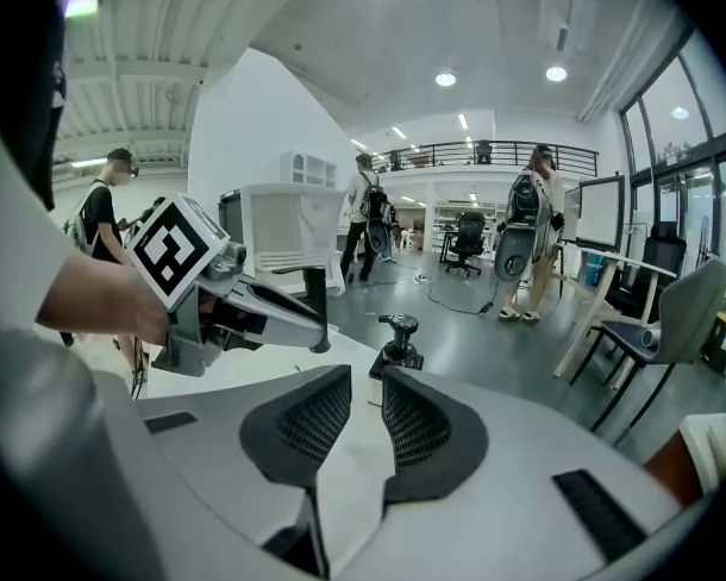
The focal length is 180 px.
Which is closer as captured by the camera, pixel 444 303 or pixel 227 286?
pixel 227 286

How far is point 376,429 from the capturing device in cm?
21.1

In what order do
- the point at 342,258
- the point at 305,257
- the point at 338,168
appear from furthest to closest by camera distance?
1. the point at 338,168
2. the point at 342,258
3. the point at 305,257

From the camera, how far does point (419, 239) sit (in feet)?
19.202

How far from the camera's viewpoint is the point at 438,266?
11.153 ft

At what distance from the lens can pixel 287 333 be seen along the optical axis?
6.22 inches

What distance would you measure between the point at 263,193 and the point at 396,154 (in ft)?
22.574

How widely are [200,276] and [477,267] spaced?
13.741 ft

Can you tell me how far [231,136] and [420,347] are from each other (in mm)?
3008

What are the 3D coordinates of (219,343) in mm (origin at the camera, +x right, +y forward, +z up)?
(-144, 153, -55)

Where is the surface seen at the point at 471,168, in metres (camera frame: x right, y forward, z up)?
(3.087, 3.988, 3.427)

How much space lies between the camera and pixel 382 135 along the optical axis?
609.5 centimetres

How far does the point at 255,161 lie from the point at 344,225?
1663 millimetres

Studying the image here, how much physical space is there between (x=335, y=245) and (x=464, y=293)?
1759 millimetres

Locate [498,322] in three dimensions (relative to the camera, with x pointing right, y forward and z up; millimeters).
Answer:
(1169, 1342, -288)

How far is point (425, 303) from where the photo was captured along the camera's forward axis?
5.806 ft

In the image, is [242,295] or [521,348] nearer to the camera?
[242,295]

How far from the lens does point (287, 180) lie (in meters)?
2.263

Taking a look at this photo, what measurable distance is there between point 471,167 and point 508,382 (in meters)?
5.601

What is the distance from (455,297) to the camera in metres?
1.913

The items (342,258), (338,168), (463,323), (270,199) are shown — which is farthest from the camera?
(338,168)

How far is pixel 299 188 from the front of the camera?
645 mm

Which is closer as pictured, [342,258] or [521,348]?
[521,348]
